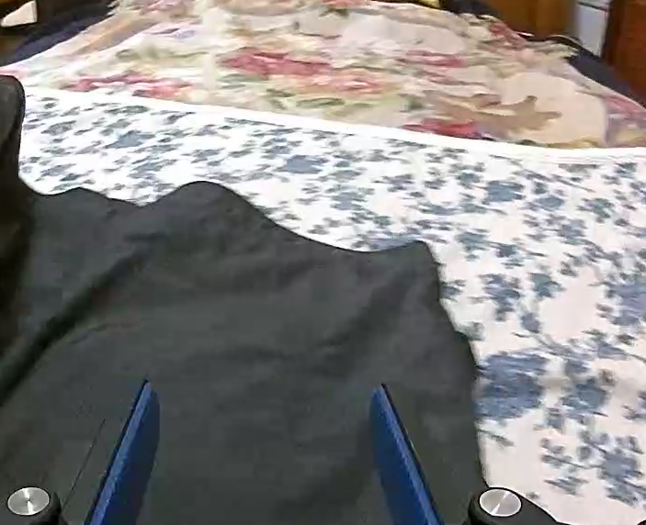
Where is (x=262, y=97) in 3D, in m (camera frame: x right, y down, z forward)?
(-0.091, -0.255, 0.851)

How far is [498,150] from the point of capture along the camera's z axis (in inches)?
27.36

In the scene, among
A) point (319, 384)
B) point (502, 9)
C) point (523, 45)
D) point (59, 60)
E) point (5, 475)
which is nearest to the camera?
point (5, 475)

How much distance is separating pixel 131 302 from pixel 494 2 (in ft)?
5.911

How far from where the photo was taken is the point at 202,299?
337 mm

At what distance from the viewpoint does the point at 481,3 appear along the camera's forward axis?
5.306ft

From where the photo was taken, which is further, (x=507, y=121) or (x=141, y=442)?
(x=507, y=121)

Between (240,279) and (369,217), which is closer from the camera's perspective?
(240,279)

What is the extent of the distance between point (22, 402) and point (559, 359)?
0.338 metres

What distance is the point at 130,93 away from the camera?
82.6 cm

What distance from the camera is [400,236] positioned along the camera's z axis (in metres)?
0.508

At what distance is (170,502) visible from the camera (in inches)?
8.87

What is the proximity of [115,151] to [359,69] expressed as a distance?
0.601 meters

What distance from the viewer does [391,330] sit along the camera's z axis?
0.333 m

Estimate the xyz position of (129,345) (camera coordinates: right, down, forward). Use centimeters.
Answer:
(-10.2, 4.5, 28.8)

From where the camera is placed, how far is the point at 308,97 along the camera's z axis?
87.7 cm

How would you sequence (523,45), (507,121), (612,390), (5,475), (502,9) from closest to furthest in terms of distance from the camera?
1. (5,475)
2. (612,390)
3. (507,121)
4. (523,45)
5. (502,9)

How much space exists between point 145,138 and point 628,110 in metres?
0.742

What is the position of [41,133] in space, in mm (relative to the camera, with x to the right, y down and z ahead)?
(-365, -169, 663)

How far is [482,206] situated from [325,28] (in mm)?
1037

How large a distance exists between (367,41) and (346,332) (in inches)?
47.15

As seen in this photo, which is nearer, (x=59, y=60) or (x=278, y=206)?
(x=278, y=206)

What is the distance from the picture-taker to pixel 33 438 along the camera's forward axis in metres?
0.226
